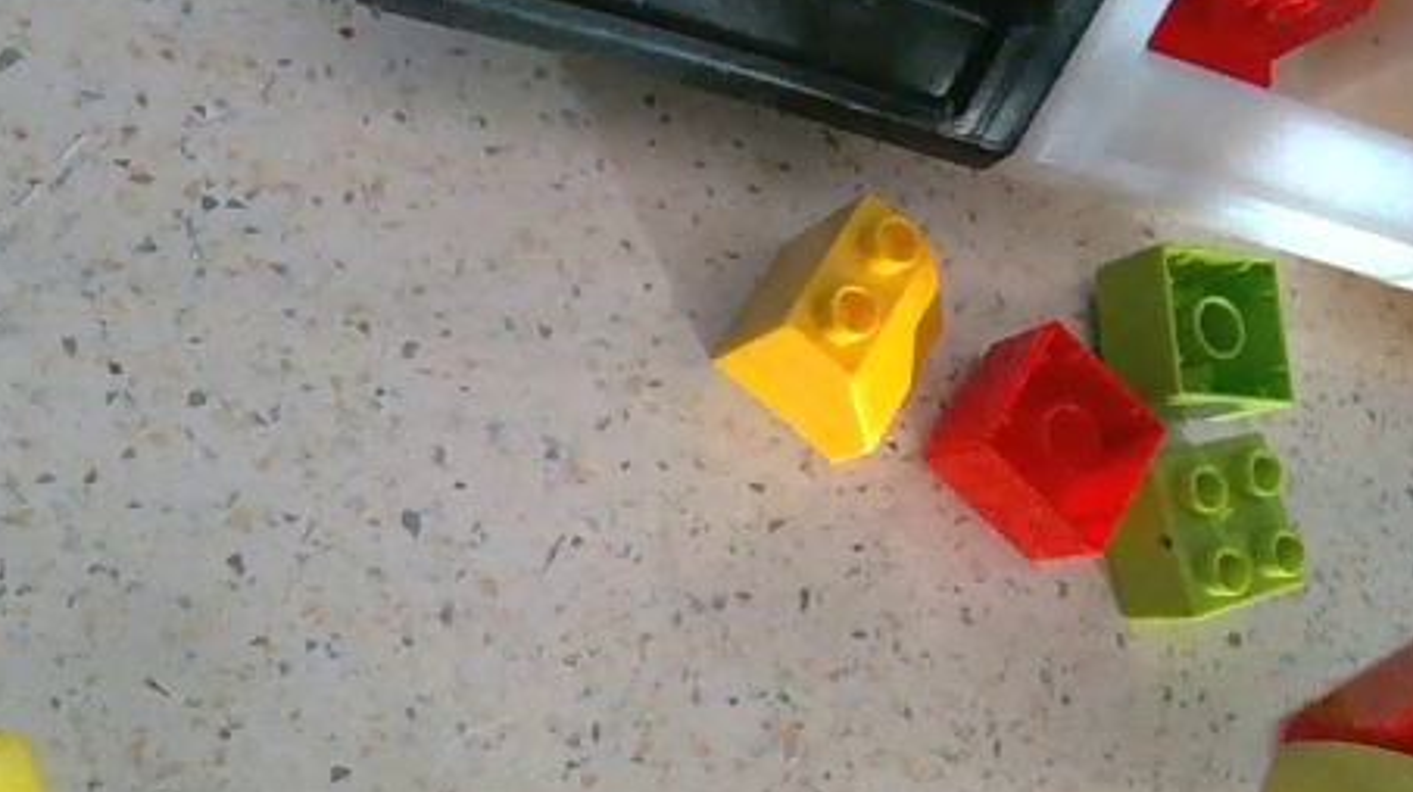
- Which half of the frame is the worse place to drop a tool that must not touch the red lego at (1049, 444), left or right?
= right
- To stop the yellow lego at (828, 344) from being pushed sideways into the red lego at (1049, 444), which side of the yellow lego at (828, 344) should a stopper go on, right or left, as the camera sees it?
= right
